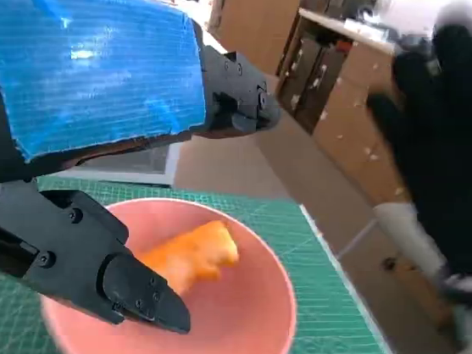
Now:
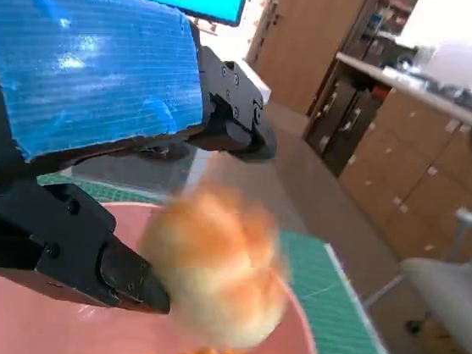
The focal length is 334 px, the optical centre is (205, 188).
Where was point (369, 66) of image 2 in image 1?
[331, 19]
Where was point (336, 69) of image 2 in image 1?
[300, 26]
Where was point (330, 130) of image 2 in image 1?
[299, 89]
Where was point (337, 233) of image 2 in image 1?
[315, 188]
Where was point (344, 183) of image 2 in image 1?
[318, 139]
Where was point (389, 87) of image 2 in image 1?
[351, 40]
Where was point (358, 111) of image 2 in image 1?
[324, 67]
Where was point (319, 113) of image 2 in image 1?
[287, 72]
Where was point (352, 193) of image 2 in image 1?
[326, 148]
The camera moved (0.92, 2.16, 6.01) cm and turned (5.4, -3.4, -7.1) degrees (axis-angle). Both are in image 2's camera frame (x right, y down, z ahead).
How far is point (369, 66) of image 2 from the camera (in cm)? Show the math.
Match in image 1: (331, 19)
Lens distortion: small
Without the rotation = (331, 19) rotated by (-5.4, 3.4, 7.1) degrees = (366, 71)
Parallax in y = 71 - 66 = 5 px, too small to triangulate
Estimated depth ≈ 264.1 cm
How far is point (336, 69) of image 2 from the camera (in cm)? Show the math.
Match in image 1: (300, 26)
Lens distortion: small
Without the rotation = (300, 26) rotated by (-5.4, 3.4, 7.1) degrees = (335, 74)
Parallax in y = 74 - 69 = 5 px, too small to triangulate
Estimated depth ≈ 308.1 cm
